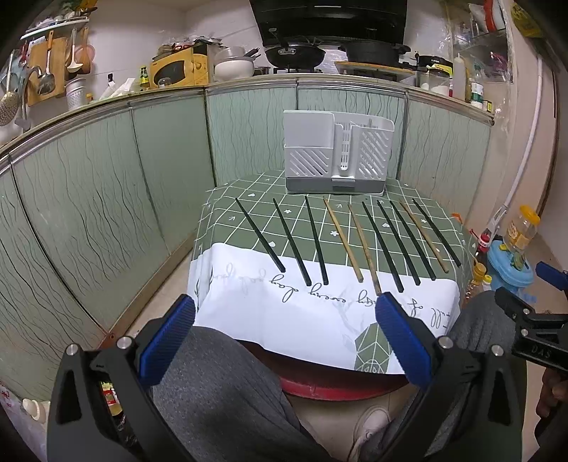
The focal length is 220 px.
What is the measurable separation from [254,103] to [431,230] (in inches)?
33.34

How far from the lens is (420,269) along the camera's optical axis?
11.44 inches

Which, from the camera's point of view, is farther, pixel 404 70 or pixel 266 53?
pixel 266 53

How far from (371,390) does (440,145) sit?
2.966 ft

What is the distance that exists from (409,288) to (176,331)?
11.34 inches

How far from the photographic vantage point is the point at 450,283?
0.858ft

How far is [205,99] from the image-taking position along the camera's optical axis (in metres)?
0.855

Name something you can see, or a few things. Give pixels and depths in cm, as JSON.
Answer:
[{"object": "tablecloth", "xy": [312, 320], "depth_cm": 23.9}]

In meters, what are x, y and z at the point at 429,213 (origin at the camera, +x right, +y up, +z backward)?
(0.337, 0.054, -0.424)

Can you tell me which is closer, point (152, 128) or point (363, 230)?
point (363, 230)

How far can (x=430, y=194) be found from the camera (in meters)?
0.817

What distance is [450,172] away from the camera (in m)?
0.726

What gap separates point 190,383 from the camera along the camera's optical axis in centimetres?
14.7

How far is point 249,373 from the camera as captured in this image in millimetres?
195

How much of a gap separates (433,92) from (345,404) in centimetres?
114.3

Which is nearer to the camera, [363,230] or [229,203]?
[363,230]

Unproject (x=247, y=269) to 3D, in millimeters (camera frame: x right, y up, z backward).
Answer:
(-51, -46, -299)

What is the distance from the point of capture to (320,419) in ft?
1.472
